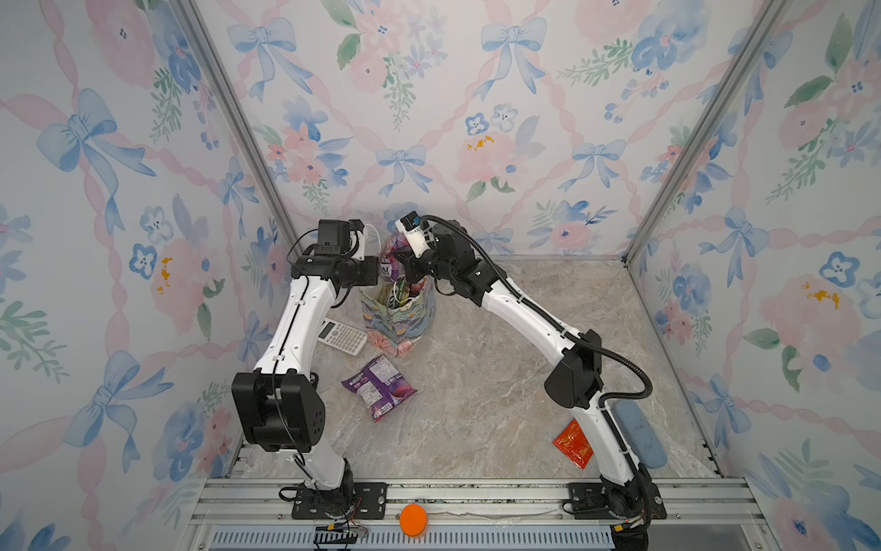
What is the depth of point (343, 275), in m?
0.62
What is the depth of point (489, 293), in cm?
62.9
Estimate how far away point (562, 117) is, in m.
0.90
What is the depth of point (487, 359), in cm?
98.3
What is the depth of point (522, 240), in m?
1.22
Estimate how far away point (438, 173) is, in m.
1.02
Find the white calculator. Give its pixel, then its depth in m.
(350, 340), 0.998 m
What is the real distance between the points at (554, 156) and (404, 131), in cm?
43.3
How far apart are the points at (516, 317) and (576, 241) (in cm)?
73.3
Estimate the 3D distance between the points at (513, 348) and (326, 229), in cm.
62.1
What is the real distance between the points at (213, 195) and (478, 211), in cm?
72.5
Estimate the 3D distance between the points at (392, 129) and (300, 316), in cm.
63.1
